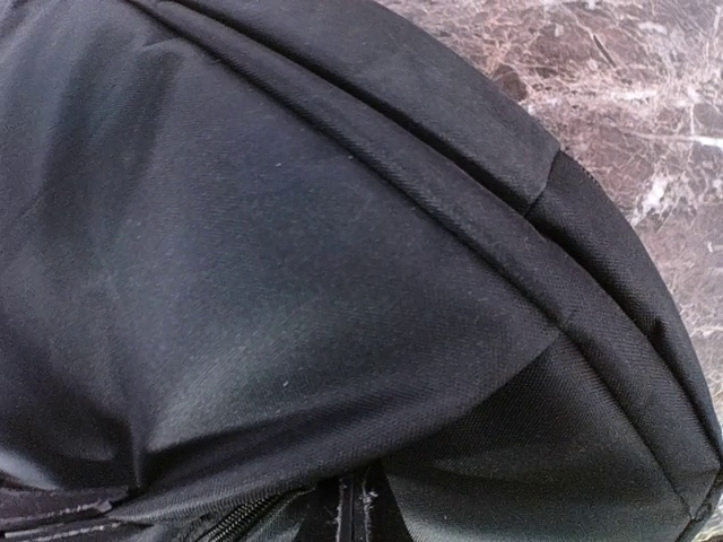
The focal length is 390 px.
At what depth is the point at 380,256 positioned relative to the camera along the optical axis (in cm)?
7.3

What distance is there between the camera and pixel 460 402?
0.07 meters

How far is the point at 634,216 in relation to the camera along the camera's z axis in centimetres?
12.9

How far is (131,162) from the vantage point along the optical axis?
0.09 m

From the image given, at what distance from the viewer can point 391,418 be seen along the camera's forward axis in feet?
0.24

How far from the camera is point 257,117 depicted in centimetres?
8.2

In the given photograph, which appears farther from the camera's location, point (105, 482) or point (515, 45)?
point (515, 45)

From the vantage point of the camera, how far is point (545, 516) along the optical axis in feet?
0.25

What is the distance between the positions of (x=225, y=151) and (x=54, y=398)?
0.10 meters

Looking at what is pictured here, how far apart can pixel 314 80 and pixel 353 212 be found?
0.03 meters

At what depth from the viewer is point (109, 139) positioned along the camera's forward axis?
0.302 ft

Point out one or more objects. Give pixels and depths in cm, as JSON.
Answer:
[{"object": "fabric", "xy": [282, 260], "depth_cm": 8.0}]

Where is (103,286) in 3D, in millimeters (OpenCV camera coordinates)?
(-69, 4, 93)

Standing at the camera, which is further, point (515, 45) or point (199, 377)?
point (515, 45)

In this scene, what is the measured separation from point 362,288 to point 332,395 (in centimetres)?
2.3

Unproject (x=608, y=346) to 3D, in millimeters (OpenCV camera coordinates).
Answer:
(50, 14, 63)

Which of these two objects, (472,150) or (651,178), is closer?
(472,150)

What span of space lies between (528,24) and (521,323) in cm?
13.9
